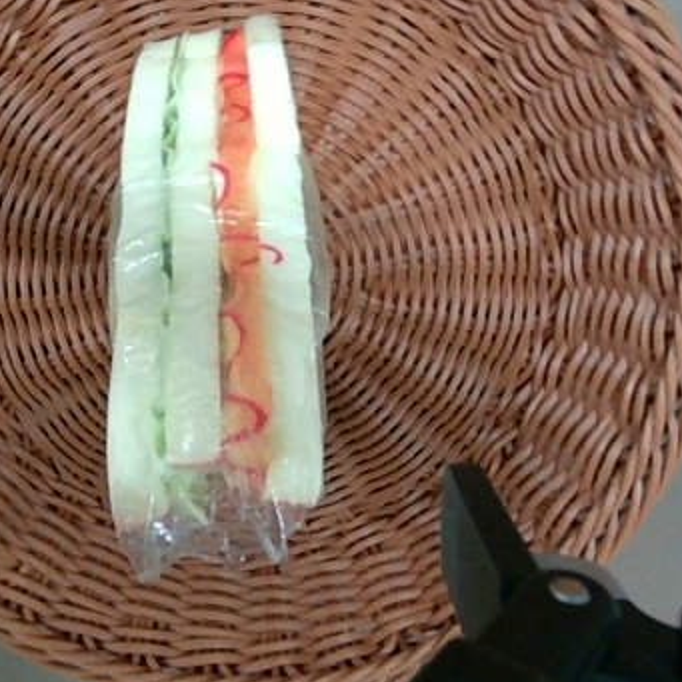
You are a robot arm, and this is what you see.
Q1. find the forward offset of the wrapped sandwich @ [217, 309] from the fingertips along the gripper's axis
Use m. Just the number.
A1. 0.026

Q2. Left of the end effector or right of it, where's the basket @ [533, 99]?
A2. right

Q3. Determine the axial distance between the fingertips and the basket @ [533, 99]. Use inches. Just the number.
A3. 4.4

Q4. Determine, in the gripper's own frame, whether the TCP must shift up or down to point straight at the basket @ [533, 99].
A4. up

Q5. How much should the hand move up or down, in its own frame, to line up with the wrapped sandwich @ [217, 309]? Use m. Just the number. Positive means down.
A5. -0.029

